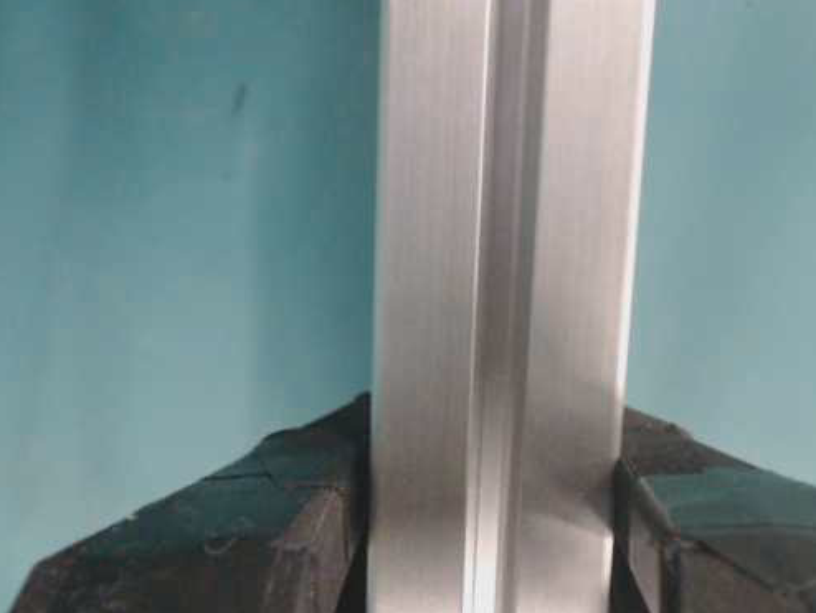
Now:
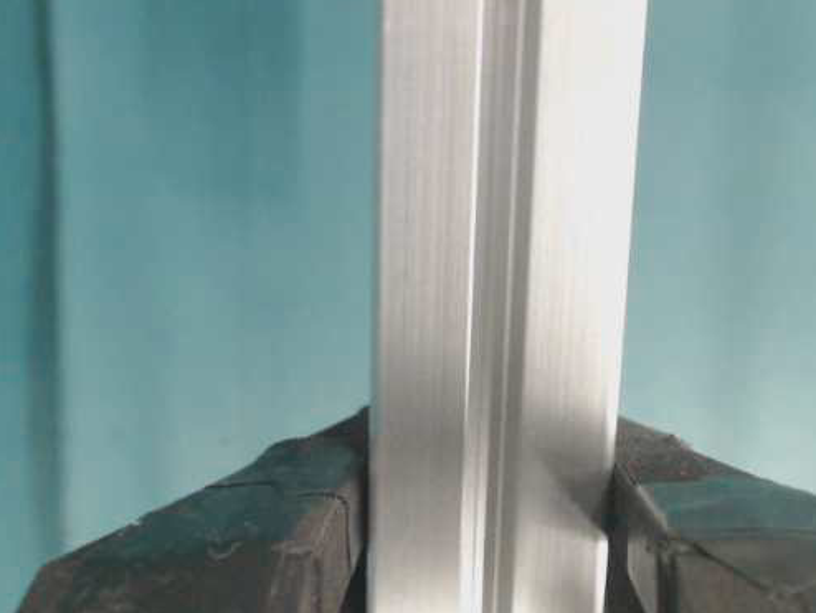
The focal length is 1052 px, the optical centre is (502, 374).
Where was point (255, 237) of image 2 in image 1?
out of view
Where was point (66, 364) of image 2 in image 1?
out of view
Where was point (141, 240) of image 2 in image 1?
out of view
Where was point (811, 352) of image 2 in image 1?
[763, 413]
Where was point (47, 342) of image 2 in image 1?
out of view
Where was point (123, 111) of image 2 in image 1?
out of view
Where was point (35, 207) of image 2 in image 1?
out of view
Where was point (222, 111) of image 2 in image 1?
out of view
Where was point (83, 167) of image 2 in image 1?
out of view
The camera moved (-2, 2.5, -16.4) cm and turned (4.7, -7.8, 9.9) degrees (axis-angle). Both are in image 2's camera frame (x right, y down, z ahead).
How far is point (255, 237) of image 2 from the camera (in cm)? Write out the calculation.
Same point in image 1: out of view, so can't triangulate
Depth ~ 40.2 cm
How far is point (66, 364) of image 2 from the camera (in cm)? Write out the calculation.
Same point in image 1: out of view, so can't triangulate
Depth ~ 41.2 cm
